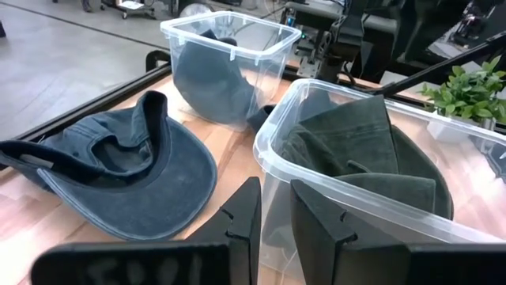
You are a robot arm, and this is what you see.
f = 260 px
In the approach direction, what's the distance between the fingertips and the cap at 127,166? -> About 21.7 cm
What forward advance puts the fingertips level with the bin at 461,157? -> About 19.0 cm
The bin at 461,157, left or right of the fingertips, and how much? -> Right: 24.0 cm
How far should the hand move laterally to line up with the cap at 127,166? -> Left: 18.3 cm
